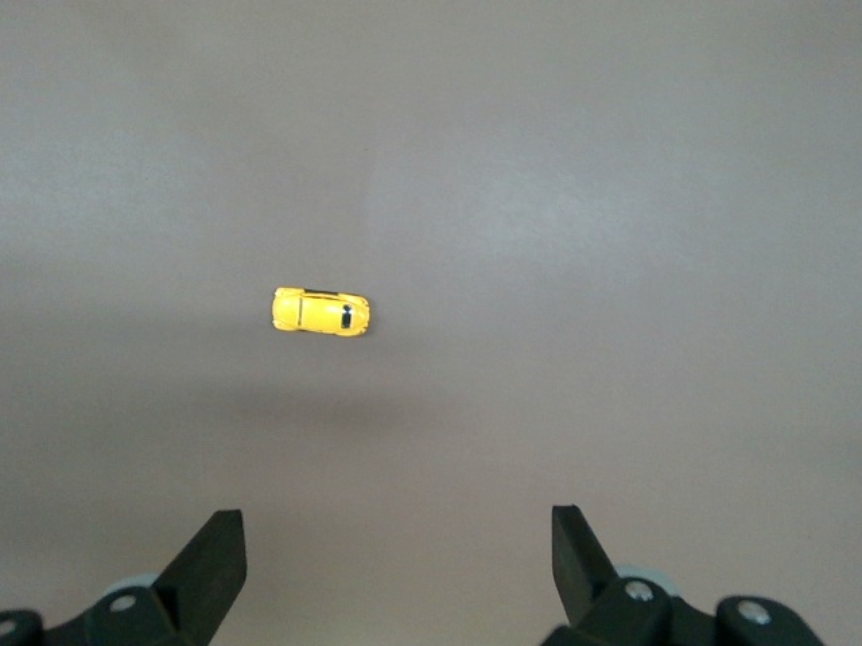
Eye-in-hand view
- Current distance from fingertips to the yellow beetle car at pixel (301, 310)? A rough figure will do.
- approx 41 centimetres
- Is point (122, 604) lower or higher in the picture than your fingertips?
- lower
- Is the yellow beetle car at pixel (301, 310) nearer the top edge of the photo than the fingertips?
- yes
